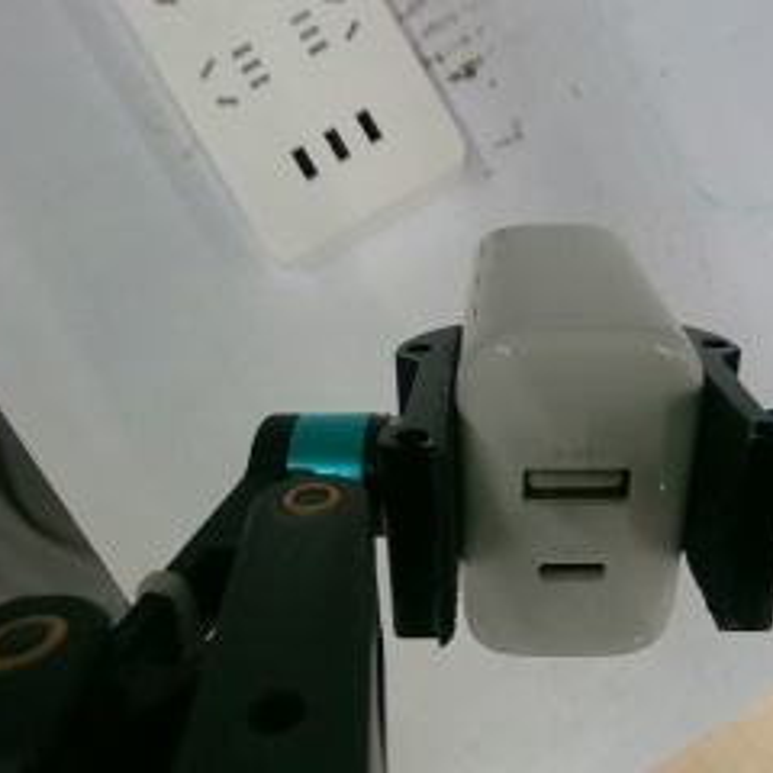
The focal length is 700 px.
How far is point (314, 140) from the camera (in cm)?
26.3
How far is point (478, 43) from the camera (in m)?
0.294
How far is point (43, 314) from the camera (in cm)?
28.6
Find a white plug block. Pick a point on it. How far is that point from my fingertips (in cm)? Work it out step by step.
Where the fingertips would meet: pixel (547, 426), depth ≈ 11.2 cm
White plug block: pixel (581, 365), depth ≈ 9.0 cm
Forward = object depth − fingertip depth = 9.0 − 11.2 = -2.2 cm
Right of the fingertips ≈ 0.3 cm
Down from the fingertips ≈ -0.9 cm
Straight-line distance = √(forward² + right² + down²) = √((-2.2)² + 0.3² + (-0.9)²) = 2.4 cm
